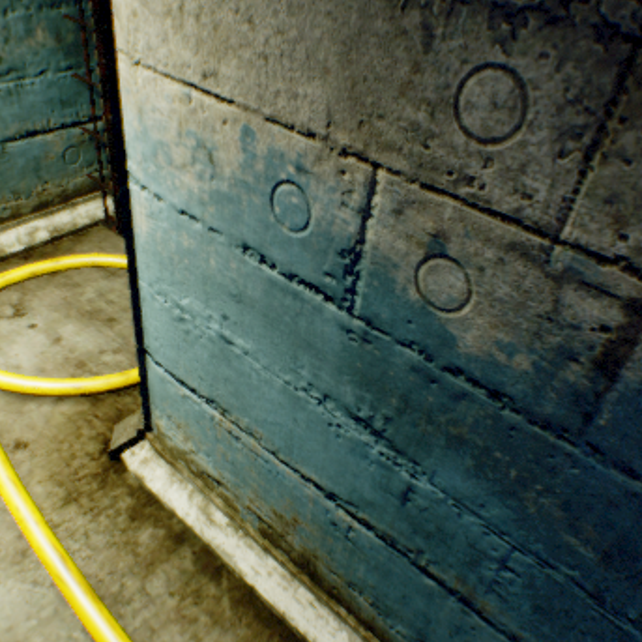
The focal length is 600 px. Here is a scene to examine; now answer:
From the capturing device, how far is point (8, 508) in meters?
2.19

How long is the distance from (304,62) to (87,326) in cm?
232

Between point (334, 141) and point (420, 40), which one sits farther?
point (334, 141)

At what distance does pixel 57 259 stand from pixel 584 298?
309 centimetres

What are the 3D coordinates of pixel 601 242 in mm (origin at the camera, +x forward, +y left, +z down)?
(893, -405, -115)

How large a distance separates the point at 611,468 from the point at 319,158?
2.51 ft

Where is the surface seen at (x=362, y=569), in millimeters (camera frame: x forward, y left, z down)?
(1723, -112, 708)

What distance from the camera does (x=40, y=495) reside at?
2.25 m

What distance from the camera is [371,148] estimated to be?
1.08 meters

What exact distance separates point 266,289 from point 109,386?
1489 mm

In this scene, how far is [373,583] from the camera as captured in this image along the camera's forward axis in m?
1.71

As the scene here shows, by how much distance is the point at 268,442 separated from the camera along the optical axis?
1.75 meters

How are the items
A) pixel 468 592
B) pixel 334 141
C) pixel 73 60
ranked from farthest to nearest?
pixel 73 60 → pixel 468 592 → pixel 334 141

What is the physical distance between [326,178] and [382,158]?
0.14 meters

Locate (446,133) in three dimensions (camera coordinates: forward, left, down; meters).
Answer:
(0.97, -0.20, -0.30)

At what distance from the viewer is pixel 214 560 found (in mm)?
2141

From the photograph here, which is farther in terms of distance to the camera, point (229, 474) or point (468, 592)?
point (229, 474)

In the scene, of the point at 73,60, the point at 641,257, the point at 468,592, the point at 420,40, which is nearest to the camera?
the point at 641,257

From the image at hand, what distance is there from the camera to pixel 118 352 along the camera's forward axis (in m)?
2.90

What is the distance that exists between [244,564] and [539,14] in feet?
6.12

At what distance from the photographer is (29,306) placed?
10.2 feet

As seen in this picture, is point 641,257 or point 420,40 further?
point 420,40

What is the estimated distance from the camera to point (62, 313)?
308 cm
